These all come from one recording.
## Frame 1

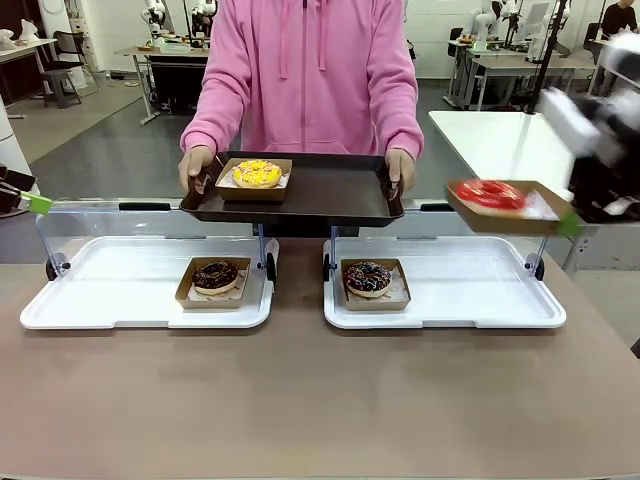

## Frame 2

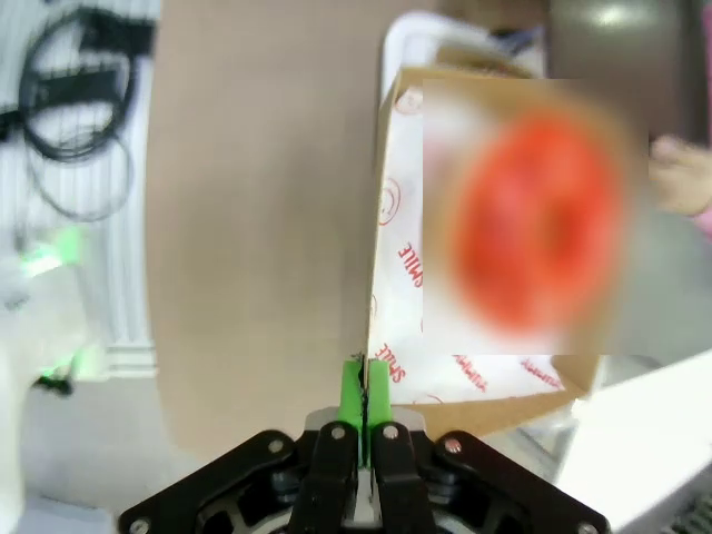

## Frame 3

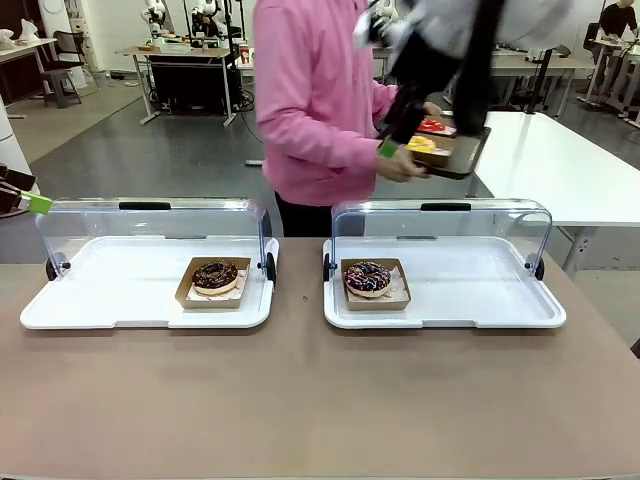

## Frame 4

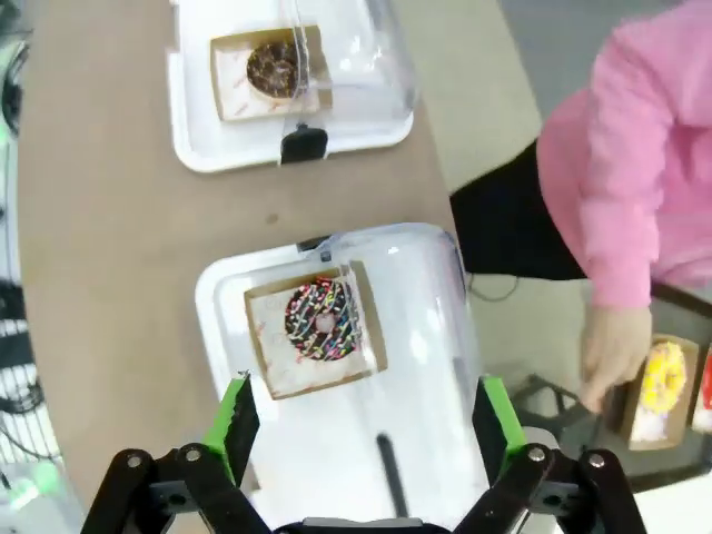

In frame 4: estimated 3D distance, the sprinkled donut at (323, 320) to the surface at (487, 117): 154cm
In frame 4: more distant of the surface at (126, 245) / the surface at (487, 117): The surface at (487, 117)
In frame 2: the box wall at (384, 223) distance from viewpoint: 19cm
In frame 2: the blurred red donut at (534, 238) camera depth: 17cm
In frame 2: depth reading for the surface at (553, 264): 17cm
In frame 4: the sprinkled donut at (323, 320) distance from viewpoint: 45cm
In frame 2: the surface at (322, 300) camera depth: 46cm
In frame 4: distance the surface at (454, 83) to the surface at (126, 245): 159cm
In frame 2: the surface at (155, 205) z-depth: 39cm
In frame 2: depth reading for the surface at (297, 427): 49cm
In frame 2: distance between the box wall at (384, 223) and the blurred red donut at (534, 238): 7cm
